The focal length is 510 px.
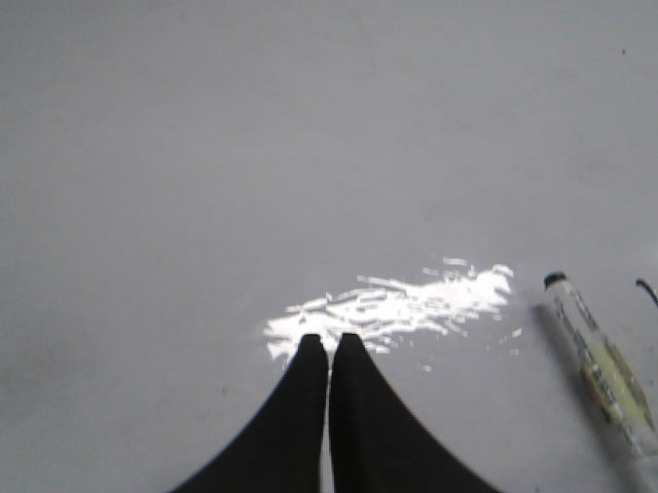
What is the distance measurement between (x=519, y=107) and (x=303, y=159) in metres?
0.206

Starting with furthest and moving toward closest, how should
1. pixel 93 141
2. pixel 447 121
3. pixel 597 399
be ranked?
pixel 447 121 → pixel 93 141 → pixel 597 399

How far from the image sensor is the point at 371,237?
33.6 cm

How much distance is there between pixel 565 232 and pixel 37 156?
36.8cm

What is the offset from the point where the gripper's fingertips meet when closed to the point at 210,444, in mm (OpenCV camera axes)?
(-57, 72, 130)

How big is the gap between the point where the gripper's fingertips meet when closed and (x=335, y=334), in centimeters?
17.6

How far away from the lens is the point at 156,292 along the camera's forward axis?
0.293 m

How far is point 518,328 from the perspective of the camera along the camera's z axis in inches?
12.02

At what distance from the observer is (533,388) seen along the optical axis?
28.2 cm

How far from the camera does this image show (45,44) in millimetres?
427

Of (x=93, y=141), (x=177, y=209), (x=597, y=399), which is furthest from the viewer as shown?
(x=93, y=141)

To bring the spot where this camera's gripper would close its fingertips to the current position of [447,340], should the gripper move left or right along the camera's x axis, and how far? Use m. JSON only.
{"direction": "right", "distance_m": 0.069}

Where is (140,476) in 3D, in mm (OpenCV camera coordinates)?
(-87, 115, 235)

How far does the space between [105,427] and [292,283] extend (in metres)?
0.122

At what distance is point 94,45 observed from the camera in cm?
43.3

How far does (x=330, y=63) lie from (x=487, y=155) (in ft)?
0.536

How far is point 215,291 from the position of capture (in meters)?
0.298

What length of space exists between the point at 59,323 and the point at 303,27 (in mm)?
348

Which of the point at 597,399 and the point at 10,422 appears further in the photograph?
the point at 597,399

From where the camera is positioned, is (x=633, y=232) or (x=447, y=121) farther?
(x=447, y=121)

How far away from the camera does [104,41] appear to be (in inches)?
17.30

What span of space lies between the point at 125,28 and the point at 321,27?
17.9 cm

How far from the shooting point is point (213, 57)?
44.3 centimetres

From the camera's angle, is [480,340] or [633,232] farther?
[633,232]

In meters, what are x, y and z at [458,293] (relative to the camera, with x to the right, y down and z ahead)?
(0.080, 0.042, 0.316)

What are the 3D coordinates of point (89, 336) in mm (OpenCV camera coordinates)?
(-128, 59, 273)

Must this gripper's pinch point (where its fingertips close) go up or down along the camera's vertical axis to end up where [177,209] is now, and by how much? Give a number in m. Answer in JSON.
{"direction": "up", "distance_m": 0.044}
